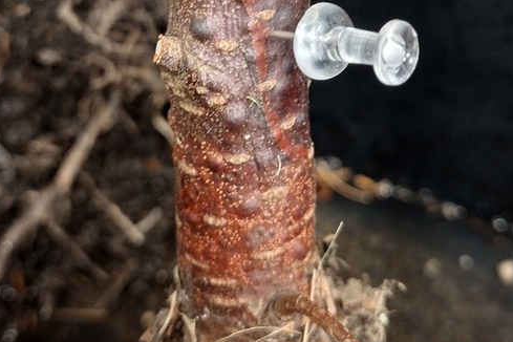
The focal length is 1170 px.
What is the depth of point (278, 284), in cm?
14.6
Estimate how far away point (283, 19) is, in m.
0.134
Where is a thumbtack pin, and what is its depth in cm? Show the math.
Pixel: (353, 46)
Edges: (294, 37), (418, 56)
Apparent size = sqrt((418 - 294)**2 + (56 - 37)**2) = 125 px
Actual size ~ 1.4 cm
Distance from the camera = focal length * actual size / apparent size = 1170 * 1.4 / 125 = 13.1 cm
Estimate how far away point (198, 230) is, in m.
0.145
